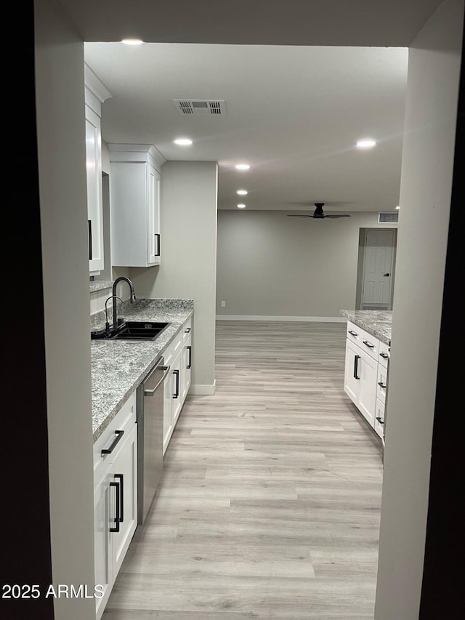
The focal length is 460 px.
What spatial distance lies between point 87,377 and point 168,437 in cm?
219

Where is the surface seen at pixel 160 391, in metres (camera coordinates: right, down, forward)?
(-0.43, 0.49, 2.75)

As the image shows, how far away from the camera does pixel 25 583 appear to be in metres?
0.98

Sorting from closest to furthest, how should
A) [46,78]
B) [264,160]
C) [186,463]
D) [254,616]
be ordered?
[46,78] → [254,616] → [186,463] → [264,160]

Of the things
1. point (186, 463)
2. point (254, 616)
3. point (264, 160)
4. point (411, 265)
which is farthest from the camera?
point (264, 160)

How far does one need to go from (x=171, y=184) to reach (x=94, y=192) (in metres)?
2.13

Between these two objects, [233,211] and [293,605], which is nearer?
[293,605]

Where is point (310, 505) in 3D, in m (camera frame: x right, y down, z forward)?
(0.47, 1.18, 2.76)

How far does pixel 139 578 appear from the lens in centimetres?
210

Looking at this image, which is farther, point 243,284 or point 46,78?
point 243,284

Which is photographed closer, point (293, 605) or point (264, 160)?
point (293, 605)

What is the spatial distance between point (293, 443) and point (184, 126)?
101 inches

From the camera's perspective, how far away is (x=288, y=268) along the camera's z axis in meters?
10.1

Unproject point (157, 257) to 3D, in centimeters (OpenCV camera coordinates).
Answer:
(-74, -51, 447)

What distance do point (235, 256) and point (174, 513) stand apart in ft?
25.5

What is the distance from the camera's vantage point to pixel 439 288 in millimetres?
974

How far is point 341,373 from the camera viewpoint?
5.89m

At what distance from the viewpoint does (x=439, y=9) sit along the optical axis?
0.99 meters

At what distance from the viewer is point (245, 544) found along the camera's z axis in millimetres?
2363

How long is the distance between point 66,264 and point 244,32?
70cm

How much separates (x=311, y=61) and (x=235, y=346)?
5727mm

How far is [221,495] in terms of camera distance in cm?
285

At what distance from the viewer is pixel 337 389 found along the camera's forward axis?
5.19m
